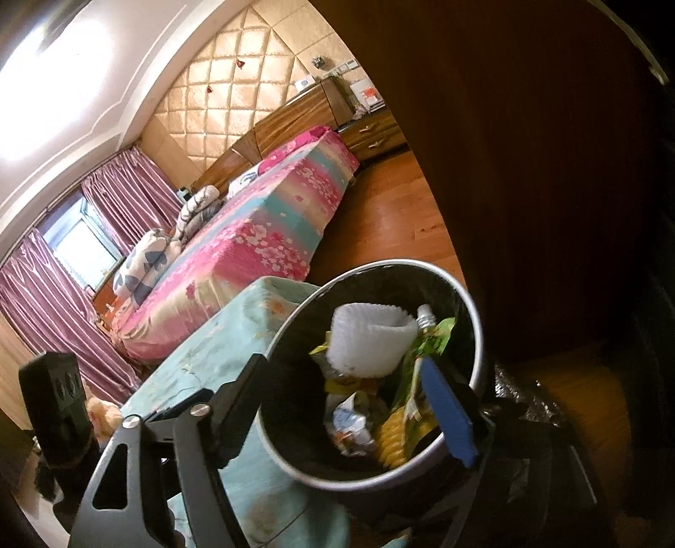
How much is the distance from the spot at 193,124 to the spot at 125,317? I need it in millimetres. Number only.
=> 1996
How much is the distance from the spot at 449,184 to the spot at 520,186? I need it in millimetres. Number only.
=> 101
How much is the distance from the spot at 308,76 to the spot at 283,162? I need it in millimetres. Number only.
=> 951
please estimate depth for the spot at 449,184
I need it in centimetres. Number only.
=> 28.6
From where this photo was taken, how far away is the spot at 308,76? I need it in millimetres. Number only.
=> 1627
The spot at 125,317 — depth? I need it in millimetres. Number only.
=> 1482
